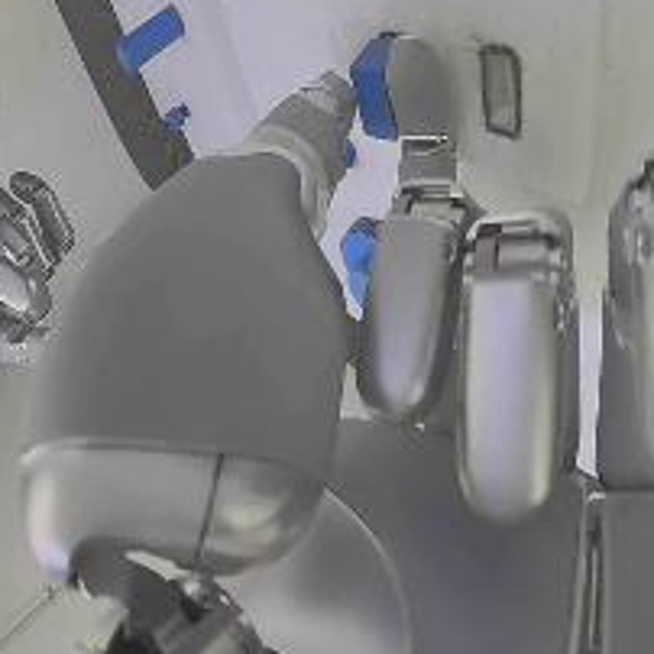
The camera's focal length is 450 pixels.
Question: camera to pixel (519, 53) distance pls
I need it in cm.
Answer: 9.2

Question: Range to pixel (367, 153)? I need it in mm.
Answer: 179

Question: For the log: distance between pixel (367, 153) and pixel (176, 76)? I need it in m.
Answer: 0.153

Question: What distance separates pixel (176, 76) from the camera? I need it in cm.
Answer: 25.1

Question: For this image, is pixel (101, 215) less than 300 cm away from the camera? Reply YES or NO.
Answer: YES.

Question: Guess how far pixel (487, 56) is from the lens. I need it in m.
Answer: 0.097

